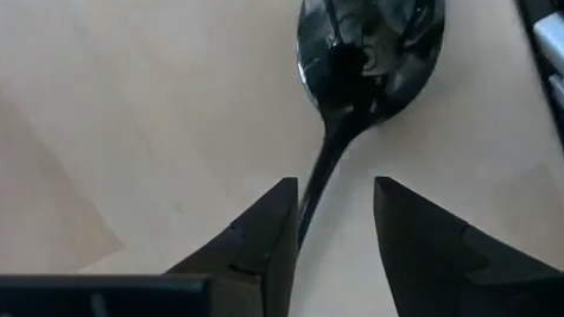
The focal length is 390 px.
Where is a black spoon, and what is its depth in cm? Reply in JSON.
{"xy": [367, 25], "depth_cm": 10.7}
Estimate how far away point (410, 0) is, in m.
0.106
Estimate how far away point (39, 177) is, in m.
0.117
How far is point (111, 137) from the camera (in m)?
0.115
